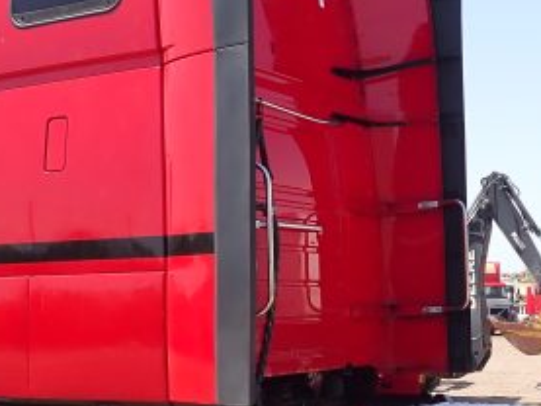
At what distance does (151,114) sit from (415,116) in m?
1.71

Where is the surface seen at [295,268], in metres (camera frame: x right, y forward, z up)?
(0.13, 5.26, -0.33)

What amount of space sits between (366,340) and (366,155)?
1042 mm

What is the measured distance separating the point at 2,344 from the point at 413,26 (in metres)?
2.84

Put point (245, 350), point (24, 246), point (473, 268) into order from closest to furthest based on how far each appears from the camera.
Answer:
point (245, 350) → point (24, 246) → point (473, 268)

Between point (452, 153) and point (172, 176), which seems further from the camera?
point (452, 153)

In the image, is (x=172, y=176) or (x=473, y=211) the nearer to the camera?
(x=172, y=176)

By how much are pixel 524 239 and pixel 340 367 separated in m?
3.38

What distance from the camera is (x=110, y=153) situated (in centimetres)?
515

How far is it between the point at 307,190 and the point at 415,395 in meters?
1.60

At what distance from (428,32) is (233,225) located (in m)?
2.09

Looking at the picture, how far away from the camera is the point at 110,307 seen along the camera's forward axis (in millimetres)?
5055

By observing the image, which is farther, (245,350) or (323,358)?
(323,358)

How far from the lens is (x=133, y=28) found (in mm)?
5156

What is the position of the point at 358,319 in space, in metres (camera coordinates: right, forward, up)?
(0.48, 5.77, -0.64)

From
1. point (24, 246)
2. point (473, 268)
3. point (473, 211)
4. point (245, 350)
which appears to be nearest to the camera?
point (245, 350)

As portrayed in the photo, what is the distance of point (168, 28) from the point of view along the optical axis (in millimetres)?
4995

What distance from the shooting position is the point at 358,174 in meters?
5.87

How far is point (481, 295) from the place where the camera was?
21.1 feet

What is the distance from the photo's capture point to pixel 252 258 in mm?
4544

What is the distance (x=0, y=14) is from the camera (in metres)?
5.71

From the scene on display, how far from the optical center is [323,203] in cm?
554

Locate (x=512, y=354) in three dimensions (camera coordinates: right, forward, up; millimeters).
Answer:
(7282, 31429, -4547)
